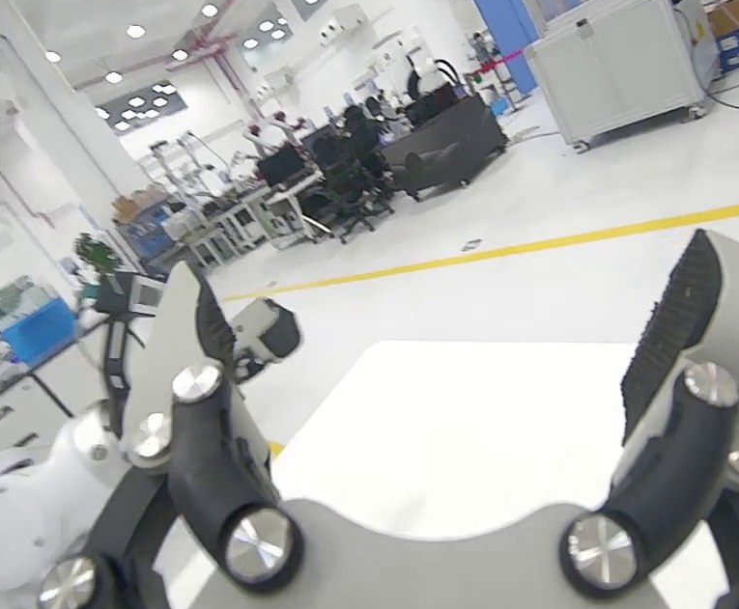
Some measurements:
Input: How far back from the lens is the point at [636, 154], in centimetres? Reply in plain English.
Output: The point at [636, 154] appears at a camera distance of 262 cm.
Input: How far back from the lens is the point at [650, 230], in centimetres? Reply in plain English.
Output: The point at [650, 230] appears at a camera distance of 191 cm.
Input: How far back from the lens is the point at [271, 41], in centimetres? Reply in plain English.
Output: The point at [271, 41] appears at a camera distance of 646 cm.
